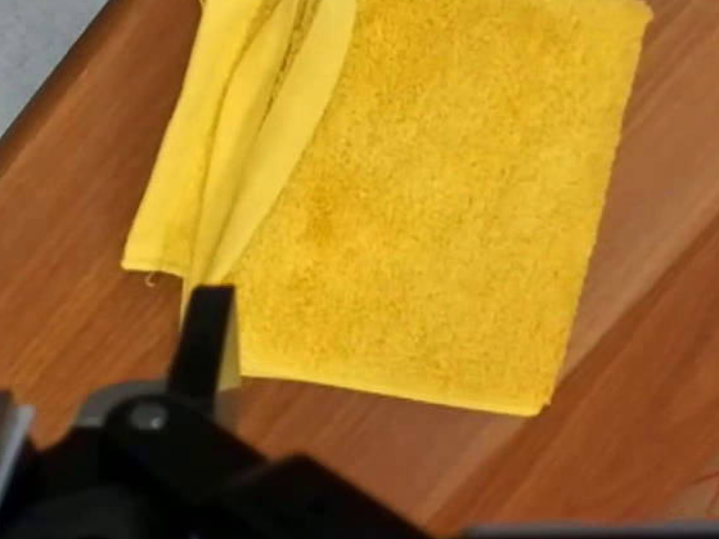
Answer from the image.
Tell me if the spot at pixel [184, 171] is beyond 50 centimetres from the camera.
No

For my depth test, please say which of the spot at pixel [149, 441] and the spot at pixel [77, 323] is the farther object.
The spot at pixel [77, 323] is deeper.

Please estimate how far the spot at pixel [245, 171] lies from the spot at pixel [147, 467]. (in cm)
Just about 26.1 centimetres.

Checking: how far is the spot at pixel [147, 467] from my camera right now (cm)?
10.5 centimetres or so.

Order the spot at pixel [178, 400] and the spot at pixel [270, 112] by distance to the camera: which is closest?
The spot at pixel [178, 400], I think.

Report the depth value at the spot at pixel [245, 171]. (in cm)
35.9 centimetres or so.

